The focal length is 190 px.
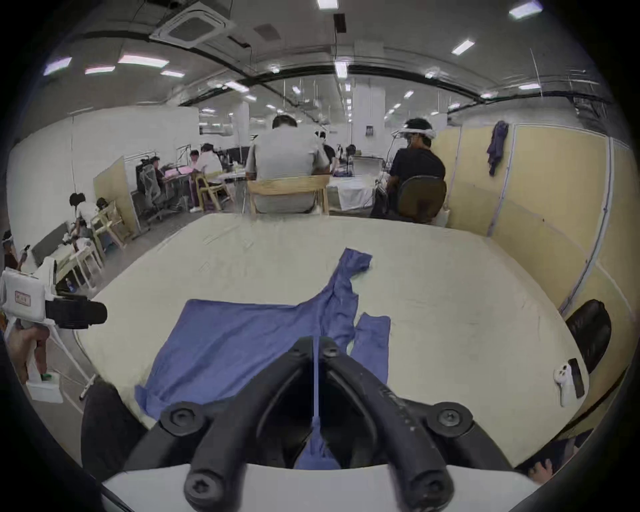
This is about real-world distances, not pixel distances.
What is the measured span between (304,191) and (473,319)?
1.002m

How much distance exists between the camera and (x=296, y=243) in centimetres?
79.8

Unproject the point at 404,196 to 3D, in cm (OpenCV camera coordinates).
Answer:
(65.2, -46.4, 133.6)

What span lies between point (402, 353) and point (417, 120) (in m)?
1.559

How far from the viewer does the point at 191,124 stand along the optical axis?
4228mm

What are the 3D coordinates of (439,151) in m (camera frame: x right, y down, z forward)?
(1.733, -1.527, 2.132)

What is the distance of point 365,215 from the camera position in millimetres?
2045

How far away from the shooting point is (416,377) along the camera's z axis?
11.90 inches

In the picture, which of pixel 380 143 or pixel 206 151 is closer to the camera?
pixel 206 151

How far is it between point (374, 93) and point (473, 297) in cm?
693.4

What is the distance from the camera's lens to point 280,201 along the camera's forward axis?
1102 millimetres

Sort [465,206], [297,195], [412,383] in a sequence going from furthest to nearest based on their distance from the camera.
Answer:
[465,206]
[297,195]
[412,383]

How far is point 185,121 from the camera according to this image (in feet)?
12.944

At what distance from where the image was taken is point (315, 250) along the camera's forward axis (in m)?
0.745

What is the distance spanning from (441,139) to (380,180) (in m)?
1.301

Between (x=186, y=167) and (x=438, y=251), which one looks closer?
(x=438, y=251)

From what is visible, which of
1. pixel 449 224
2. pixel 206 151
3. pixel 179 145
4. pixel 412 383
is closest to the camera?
pixel 412 383

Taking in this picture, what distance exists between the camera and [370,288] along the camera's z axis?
0.546 metres

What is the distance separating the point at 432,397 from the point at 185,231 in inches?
51.36

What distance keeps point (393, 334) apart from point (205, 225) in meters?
1.142

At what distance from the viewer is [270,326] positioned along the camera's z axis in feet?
1.409

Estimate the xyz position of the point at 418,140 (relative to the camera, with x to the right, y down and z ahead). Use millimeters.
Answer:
(749, -888, 1143)

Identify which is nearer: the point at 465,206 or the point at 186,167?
the point at 465,206
